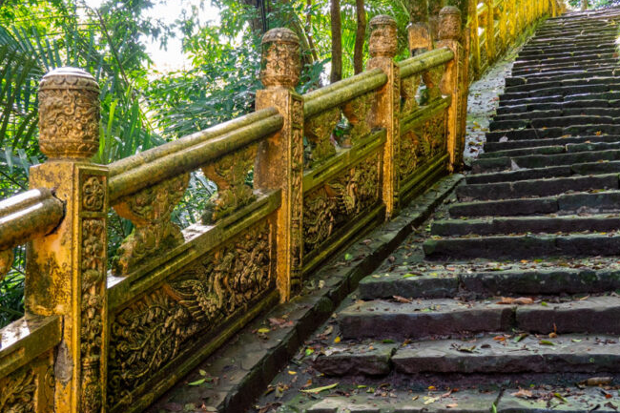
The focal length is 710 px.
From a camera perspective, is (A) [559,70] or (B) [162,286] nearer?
(B) [162,286]

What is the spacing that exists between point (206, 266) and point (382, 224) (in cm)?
228

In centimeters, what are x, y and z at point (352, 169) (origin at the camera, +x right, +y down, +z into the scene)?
(30, -26, 500)

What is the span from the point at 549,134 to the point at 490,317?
14.1ft

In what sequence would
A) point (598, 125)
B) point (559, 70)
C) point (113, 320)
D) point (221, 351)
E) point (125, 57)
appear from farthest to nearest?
point (559, 70), point (598, 125), point (125, 57), point (221, 351), point (113, 320)

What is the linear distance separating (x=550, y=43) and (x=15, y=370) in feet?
44.3

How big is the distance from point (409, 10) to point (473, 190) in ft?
8.20

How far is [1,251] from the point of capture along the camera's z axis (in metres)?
2.42

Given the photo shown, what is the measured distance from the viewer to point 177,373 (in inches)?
128

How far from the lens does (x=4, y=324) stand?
3533 millimetres

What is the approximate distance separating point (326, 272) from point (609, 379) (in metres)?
1.95

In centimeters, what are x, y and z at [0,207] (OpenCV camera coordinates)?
(-103, 0, 244)

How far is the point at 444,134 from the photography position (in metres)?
6.88

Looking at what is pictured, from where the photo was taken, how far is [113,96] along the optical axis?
4408 millimetres

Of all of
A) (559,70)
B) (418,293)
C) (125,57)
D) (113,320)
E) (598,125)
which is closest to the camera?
(113,320)

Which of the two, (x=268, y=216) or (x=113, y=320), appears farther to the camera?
(x=268, y=216)

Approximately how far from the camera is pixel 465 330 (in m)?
3.76

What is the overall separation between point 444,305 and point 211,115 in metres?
2.50

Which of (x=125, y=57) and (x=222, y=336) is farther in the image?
(x=125, y=57)

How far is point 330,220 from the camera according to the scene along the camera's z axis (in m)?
4.71

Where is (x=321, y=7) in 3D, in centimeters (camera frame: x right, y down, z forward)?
(16, -257, 920)

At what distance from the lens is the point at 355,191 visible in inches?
198

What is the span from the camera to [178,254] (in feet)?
10.7
